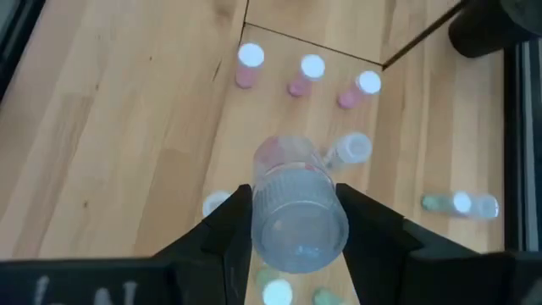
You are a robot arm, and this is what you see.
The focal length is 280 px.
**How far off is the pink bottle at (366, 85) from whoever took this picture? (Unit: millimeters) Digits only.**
303

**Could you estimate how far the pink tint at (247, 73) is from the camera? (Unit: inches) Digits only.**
12

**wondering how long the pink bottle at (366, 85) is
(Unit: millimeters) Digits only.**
60

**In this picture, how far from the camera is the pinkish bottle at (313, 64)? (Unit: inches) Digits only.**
12

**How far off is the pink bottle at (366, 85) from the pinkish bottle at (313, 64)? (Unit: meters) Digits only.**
0.06

